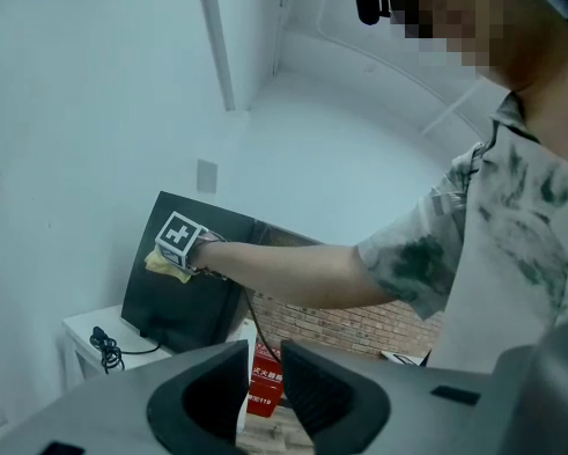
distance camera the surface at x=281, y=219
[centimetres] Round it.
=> 127 centimetres
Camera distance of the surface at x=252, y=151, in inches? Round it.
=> 54 inches
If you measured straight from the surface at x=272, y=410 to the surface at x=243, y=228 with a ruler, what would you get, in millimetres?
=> 1421 millimetres
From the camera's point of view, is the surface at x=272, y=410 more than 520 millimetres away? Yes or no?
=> yes
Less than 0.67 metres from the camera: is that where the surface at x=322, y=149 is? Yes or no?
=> no
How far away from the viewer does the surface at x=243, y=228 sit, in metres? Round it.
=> 0.48 metres
